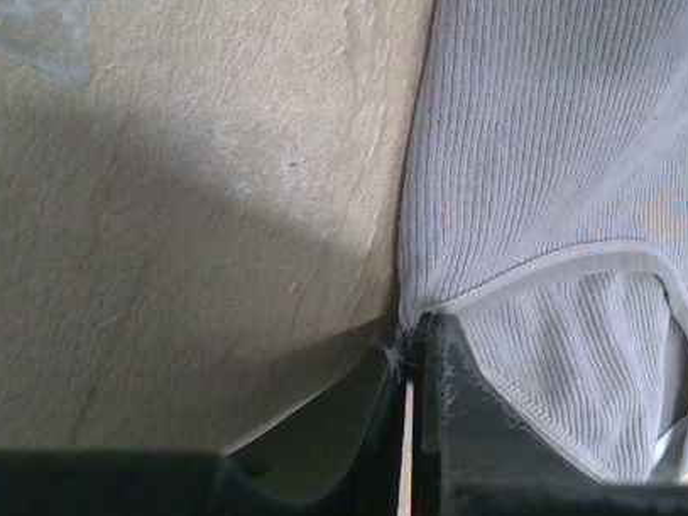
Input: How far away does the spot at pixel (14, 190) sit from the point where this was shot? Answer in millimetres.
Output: About 104 mm
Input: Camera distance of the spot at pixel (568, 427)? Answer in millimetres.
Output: About 199 mm
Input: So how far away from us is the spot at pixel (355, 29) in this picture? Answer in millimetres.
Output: About 121 mm
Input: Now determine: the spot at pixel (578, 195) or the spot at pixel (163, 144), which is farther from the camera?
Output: The spot at pixel (578, 195)
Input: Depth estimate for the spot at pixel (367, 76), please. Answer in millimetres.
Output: About 125 mm
